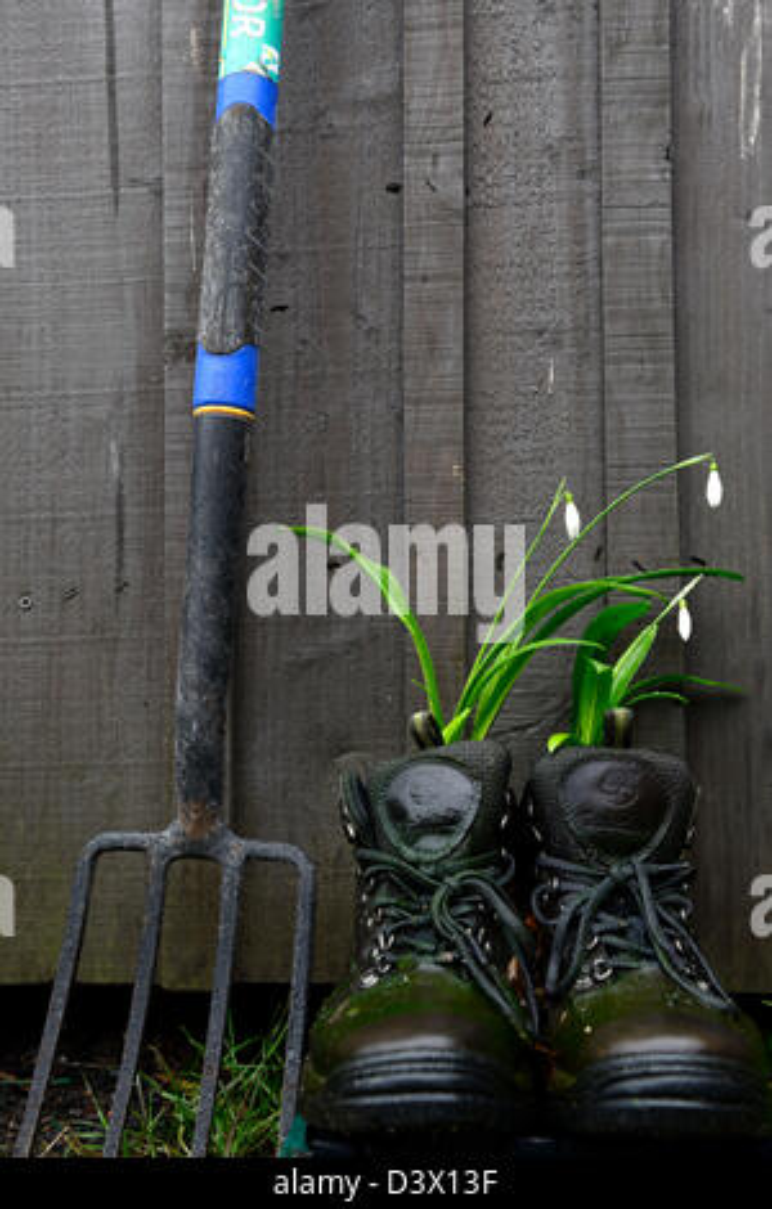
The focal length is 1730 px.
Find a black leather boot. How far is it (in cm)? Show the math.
Location: (425, 958)
Endpoints: (415, 1127), (441, 752)
Size in the image = sqrt((441 - 415)^2 + (1127 - 752)^2) = 376 px
Actual size ≈ 19.5 cm
Distance from the camera = focal length * actual size / size in the image = 1730 * 19.5 / 376 = 89.7 cm
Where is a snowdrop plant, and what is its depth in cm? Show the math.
Location: (551, 623)
Endpoints: (423, 670), (732, 572)
Size in the image = sqrt((732 - 423)^2 + (670 - 572)^2) = 324 px
Actual size ≈ 19.4 cm
Distance from the camera = focal length * actual size / size in the image = 1730 * 19.4 / 324 = 103.6 cm
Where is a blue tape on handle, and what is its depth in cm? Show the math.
Location: (227, 381)
Endpoints: (194, 410), (258, 353)
Size in the image = sqrt((258 - 194)^2 + (410 - 353)^2) = 86 px
Actual size ≈ 5.0 cm
Distance from the camera = focal length * actual size / size in the image = 1730 * 5.0 / 86 = 100.6 cm
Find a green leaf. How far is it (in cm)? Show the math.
Location: (569, 595)
Endpoints: (459, 698), (737, 572)
Size in the image = sqrt((737 - 459)^2 + (698 - 572)^2) = 305 px
Actual size ≈ 18.2 cm
Distance from the camera = focal length * actual size / size in the image = 1730 * 18.2 / 305 = 103.2 cm
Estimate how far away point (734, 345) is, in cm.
111.4
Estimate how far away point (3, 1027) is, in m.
1.17
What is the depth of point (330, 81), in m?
1.13
